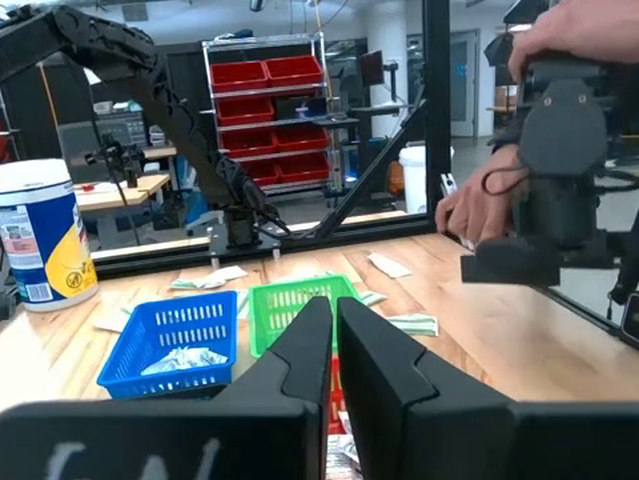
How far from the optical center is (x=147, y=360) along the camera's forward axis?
1.454 feet

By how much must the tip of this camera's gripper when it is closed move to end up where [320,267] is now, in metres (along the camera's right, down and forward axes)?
(-0.004, 0.023, 0.578)

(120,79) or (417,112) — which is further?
(417,112)

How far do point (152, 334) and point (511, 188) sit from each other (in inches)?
15.30

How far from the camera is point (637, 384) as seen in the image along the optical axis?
1.231ft

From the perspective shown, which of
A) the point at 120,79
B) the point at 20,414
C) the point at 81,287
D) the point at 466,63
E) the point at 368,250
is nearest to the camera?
the point at 20,414

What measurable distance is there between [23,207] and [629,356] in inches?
27.93

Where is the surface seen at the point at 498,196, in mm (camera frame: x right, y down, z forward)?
(145, -35, 359)

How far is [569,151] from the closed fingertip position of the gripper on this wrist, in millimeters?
277

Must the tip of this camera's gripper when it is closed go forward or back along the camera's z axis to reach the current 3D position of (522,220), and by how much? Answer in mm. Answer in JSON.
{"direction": "forward", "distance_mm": 245}

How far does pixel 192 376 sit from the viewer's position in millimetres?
341

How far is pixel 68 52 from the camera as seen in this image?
474 mm

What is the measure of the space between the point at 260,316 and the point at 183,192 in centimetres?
236.1

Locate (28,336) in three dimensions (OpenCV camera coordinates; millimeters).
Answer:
(-378, 125, 534)

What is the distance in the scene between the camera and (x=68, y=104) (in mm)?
2786

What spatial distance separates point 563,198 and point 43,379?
0.52 m

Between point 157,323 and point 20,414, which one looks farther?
point 157,323

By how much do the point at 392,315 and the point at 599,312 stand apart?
219mm

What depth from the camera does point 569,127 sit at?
314 mm

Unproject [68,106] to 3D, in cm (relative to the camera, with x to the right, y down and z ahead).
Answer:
(-168.4, -89.7, 278.9)

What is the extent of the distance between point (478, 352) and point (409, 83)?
384.4 centimetres

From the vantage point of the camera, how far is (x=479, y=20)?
3747 mm

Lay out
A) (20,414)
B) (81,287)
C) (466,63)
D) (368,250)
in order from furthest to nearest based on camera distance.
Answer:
(466,63), (368,250), (81,287), (20,414)

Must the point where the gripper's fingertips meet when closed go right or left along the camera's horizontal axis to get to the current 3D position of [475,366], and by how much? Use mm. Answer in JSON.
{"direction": "right", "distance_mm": 144}

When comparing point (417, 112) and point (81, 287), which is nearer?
point (81, 287)

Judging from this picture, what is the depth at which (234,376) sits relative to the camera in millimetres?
414

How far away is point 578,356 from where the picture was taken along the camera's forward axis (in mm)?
418
